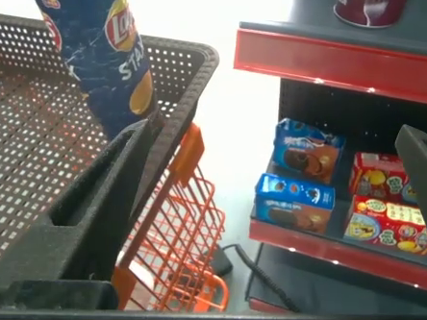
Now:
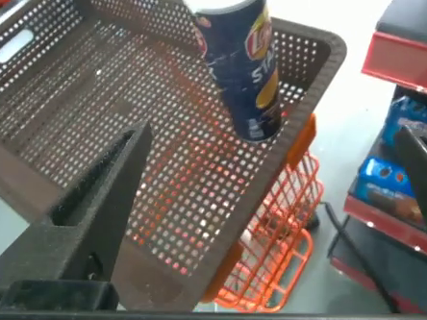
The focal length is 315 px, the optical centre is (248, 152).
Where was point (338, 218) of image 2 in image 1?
[249, 257]
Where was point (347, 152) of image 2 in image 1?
[248, 190]
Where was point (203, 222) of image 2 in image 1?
hidden
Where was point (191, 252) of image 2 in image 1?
hidden
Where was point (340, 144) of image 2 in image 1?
[240, 184]
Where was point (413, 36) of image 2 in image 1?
[271, 30]
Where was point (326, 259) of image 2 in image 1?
[244, 303]
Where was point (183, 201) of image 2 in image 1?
hidden
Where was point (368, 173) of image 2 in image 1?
[265, 190]
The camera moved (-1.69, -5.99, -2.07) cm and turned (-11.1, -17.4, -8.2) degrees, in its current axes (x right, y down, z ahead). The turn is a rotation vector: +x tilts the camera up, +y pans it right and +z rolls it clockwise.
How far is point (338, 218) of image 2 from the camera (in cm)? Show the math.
Same point in image 1: (249, 257)
Lens distortion: small
Corrected for the turn = (249, 257) rotated by (11.1, 17.4, 8.2) degrees = (334, 201)
Parallax in y = 201 - 218 = -17 px
Pixels from centre = 201 - 152 = 49 px
Depth = (focal length × move down - pixels from centre × move ahead) / parallax = (315 × (-5.99) - 49 × (-2.07)) / (-17) = (-1886.85 - (-101.43)) / (-17) = -1785.42 / (-17) = 105.0 cm
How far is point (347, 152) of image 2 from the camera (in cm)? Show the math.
Same point in image 1: (248, 190)
Lens distortion: small
Corrected for the turn = (248, 190) rotated by (11.1, 17.4, 8.2) degrees = (345, 136)
Parallax in y = 136 - 152 = -16 px
Pixels from centre = 136 - 152 = -16 px
Depth = (focal length × move down - pixels from centre × move ahead) / parallax = (315 × (-5.99) - (-16) × (-2.07)) / (-16) = (-1886.85 - 33.12) / (-16) = -1919.97 / (-16) = 120.0 cm
